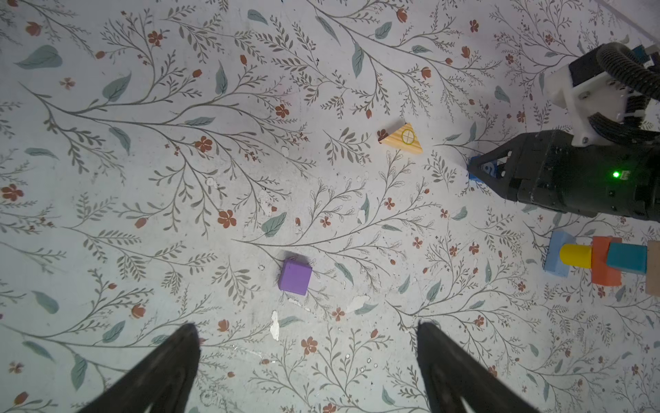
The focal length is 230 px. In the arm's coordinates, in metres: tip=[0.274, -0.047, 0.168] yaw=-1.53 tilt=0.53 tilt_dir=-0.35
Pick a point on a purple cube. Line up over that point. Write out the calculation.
Purple cube: pixel (296, 273)
Where the gripper would land: (275, 256)
Gap right in the image ≈ 0.021 m
Gap up in the image ≈ -0.015 m
Image right, in the arm's axes = (cos(yaw), sin(yaw)) = (cos(-1.53), sin(-1.53)) = (0.041, -0.999)
Image up, in the arm's axes = (-sin(yaw), cos(yaw)) = (0.999, 0.041)
Move = gap right × image right + gap up × image up = 0.021 × (0.041, -0.999) + (-0.015) × (0.999, 0.041) = (-0.014, -0.022) m
New position = tip + move = (0.274, -0.047) + (-0.014, -0.022) = (0.260, -0.069) m
Distance to move = √((-0.014)² + (-0.022)²) = 0.026 m
Lined up before moving (within 0.02 m)? 0.026 ≥ 0.02, so no
